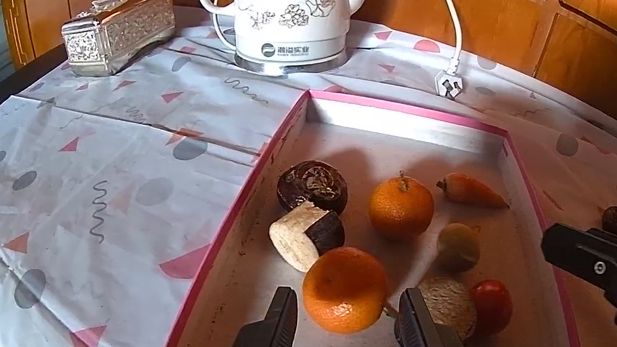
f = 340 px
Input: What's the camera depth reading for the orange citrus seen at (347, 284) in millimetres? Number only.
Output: 145
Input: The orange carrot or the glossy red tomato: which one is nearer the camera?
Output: glossy red tomato
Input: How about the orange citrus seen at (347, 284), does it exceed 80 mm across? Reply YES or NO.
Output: NO
